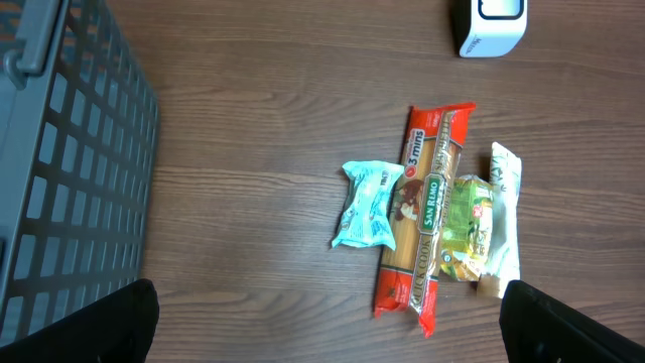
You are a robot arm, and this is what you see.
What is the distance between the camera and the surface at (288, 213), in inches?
17.8 inches
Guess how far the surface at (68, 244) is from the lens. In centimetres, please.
23.4 centimetres
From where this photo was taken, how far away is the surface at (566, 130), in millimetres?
526 millimetres
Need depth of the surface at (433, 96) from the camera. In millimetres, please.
514 millimetres
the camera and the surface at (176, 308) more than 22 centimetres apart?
Yes
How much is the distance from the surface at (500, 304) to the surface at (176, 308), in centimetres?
43.5 centimetres
